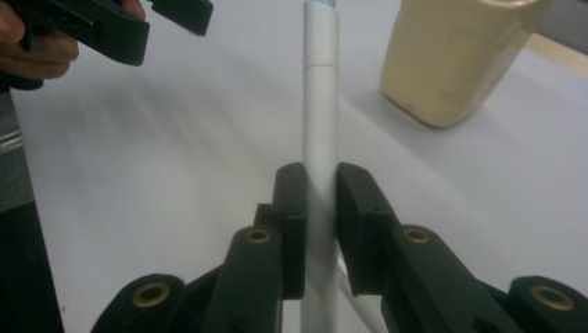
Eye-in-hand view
Prompt: Let me know the depth of point (125, 165). Answer in millimetres.
Response: Maybe 240mm.

Prompt: Estimate depth: the white marker seen at (319, 104). Answer in millimetres.
Response: Maybe 84mm.

Prompt: Estimate the distance that separates point (244, 54) and point (90, 146). Answer in millimetres.
Response: Close to 180mm.

Prompt: Is point (67, 290) nearer the camera than point (265, 58), or is it the reverse?
Response: Point (67, 290).

Prompt: From the camera, how far is point (82, 301)? Answer in millimetres.
Response: Estimated at 178mm.

Prompt: Estimate depth: point (278, 212). Answer in millimetres.
Response: The camera is 70mm from point (278, 212).

Prompt: camera-to-point (244, 54) minus camera-to-point (90, 146)? Answer in millimetres.
Response: Looks like 85mm.

